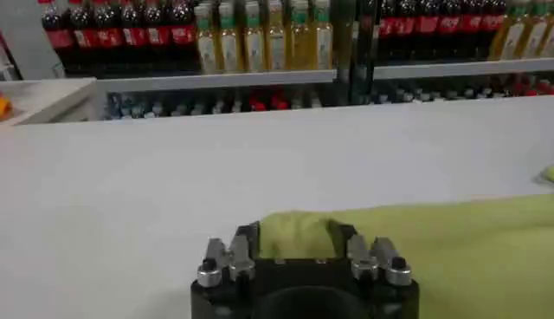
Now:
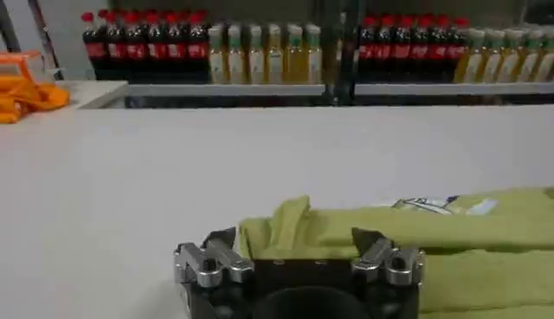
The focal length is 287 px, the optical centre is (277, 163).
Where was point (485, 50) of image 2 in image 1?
[527, 18]
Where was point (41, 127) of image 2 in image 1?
out of view
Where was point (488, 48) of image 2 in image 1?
[532, 15]
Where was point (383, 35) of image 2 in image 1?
[405, 6]
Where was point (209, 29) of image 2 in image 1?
[195, 7]
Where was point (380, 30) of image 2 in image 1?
[402, 0]
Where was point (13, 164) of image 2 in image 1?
out of view
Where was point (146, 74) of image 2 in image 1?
[124, 65]
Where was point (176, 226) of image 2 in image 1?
out of view
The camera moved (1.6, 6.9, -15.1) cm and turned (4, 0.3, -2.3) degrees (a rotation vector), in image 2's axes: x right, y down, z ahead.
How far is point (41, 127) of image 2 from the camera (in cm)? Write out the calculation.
Match in image 1: out of view, so can't triangulate
Depth by eye ≈ 48.3 cm
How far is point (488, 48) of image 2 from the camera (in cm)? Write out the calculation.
Match in image 1: (532, 15)
Lens distortion: small
Without the rotation = (532, 15) rotated by (-4, -0.3, 2.3) degrees = (527, 50)
Shift in x = 527 - 488 = 39 px
Pixels from centre = 527 - 277 = 250 px
Depth = (focal length * move right - pixels from centre * move ahead) / shift = (287 * 1.6 - 250 * (-15.1)) / 39 = (459.2 - (-3775)) / 39 = 4234.2 / 39 = 108.6 cm
